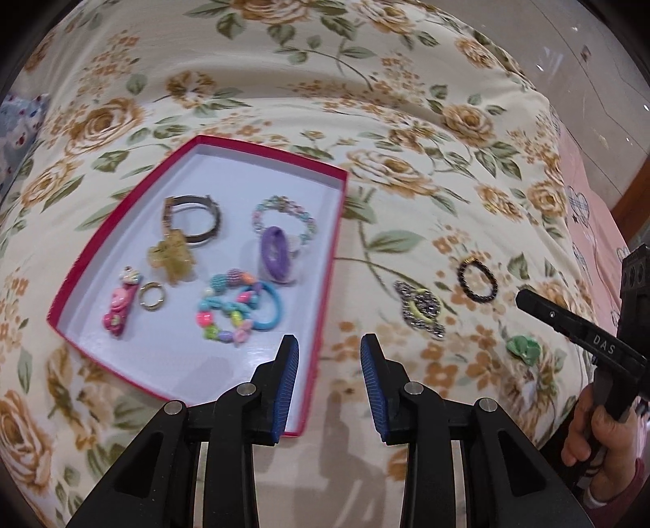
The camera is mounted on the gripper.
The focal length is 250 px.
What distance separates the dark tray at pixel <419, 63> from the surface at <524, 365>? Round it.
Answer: Not visible
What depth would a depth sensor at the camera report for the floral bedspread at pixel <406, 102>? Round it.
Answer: ~46 centimetres
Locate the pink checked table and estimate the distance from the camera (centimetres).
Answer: Not in the image
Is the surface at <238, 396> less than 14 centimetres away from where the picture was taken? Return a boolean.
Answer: True
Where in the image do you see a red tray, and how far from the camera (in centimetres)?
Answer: <323, 293>, 20 centimetres
